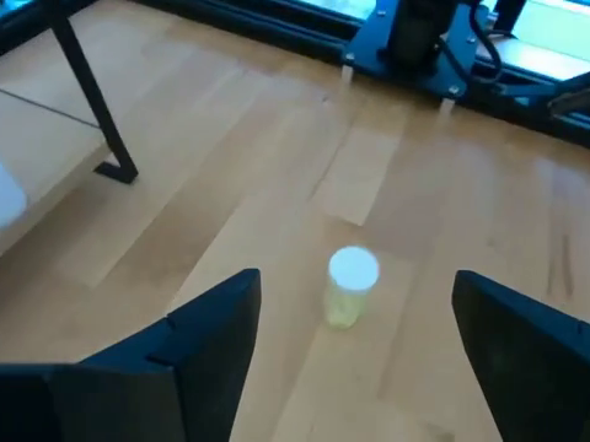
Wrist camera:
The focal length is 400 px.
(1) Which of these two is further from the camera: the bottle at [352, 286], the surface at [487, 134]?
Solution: surface at [487, 134]
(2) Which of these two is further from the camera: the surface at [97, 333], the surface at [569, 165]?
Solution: surface at [569, 165]
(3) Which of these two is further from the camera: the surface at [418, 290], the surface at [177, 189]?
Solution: surface at [177, 189]
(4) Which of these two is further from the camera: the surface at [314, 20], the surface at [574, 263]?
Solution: surface at [314, 20]
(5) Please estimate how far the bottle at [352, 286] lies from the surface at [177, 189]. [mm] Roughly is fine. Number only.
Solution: 172
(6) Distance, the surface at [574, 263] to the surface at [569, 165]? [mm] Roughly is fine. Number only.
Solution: 117
